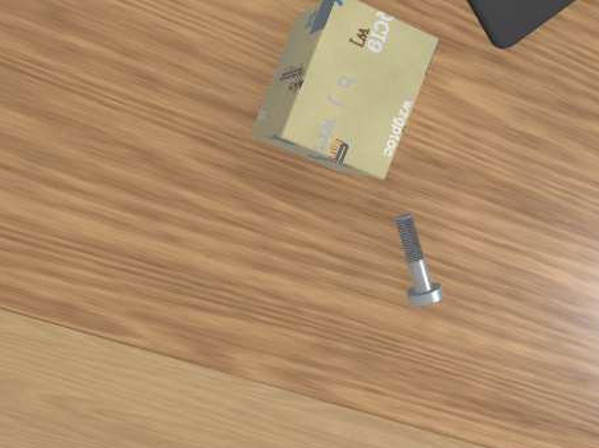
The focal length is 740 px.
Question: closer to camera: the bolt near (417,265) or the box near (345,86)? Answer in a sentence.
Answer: Of the box near (345,86) and the bolt near (417,265), the one nearer the lens is the box.

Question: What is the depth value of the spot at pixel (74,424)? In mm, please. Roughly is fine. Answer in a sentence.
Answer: From the viewpoint of this photo, the spot at pixel (74,424) is 1330 millimetres away.

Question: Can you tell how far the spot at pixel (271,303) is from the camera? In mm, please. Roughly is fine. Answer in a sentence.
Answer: From where the picture was taken, the spot at pixel (271,303) is about 474 millimetres away.

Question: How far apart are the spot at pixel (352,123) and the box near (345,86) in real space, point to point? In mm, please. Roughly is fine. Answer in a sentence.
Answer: As the crow flies, the spot at pixel (352,123) to the box near (345,86) is 19 millimetres.

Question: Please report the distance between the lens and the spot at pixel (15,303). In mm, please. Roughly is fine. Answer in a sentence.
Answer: The spot at pixel (15,303) appears at a camera distance of 438 millimetres.

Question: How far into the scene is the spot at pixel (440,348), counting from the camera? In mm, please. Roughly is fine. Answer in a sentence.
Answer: The scene depth at the spot at pixel (440,348) is 506 millimetres.

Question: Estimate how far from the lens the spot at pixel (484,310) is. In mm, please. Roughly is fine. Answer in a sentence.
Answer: Seen from the camera, the spot at pixel (484,310) lies at a depth of 510 millimetres.

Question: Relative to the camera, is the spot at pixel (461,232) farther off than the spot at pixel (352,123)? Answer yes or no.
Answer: yes

